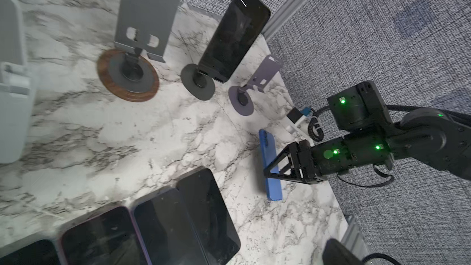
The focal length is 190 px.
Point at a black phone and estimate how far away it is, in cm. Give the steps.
Location: (234, 34)
Endpoints: (217, 27), (251, 45)
Size in the image = sqrt((251 - 217)**2 + (45 - 27)**2) = 38 px
Real size ~ 6.9 cm
Depth = focal length * real size / size in the image = 190 * 6.9 / 38 = 34.5 cm
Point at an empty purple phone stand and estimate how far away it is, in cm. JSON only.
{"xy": [261, 78], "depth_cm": 44.8}
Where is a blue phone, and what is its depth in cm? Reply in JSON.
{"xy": [274, 189], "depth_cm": 40.4}
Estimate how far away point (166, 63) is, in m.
0.384
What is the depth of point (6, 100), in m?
0.213
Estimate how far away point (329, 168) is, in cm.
33.6
